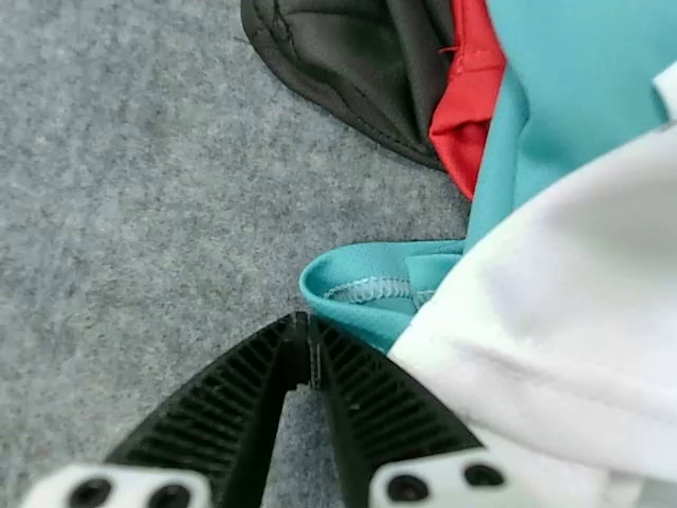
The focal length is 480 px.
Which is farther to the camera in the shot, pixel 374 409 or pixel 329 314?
pixel 329 314

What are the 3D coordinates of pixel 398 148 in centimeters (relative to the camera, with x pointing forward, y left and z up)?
(13.7, -2.1, 2.8)

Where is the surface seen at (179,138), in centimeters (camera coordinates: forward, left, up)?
(15.0, 4.6, 3.4)

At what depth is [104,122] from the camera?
152 millimetres

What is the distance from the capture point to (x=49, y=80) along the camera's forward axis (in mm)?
155

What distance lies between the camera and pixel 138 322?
14.4 centimetres

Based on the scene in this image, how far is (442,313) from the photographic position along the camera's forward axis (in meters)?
0.115

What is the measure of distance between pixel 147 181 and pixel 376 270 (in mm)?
76

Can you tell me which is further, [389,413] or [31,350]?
[31,350]

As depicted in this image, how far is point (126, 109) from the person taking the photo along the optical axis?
15.1 centimetres

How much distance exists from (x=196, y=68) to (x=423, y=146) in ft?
0.248

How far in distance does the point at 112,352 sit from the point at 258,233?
0.184ft

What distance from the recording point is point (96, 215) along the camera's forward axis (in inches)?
5.89

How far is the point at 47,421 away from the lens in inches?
5.64

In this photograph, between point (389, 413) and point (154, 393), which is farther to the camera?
point (154, 393)

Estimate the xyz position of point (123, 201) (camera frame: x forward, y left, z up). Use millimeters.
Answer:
(149, 63, 14)

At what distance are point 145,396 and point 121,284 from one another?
3.4cm

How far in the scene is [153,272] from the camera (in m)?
0.146

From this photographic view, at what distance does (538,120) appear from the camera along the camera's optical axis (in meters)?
0.110

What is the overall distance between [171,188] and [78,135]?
0.035 meters

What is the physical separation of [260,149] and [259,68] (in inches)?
1.02
